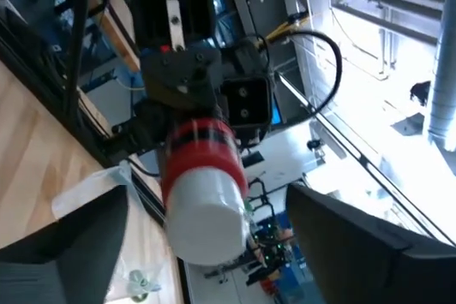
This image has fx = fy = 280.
Lining my fingers up with the white cap located at (207, 223) takes a sideways move of 0.1 inches to the left.
On the wrist cam picture, the white cap located at (207, 223) is away from where the fingers aim, vertically, by 0.4 inches down.
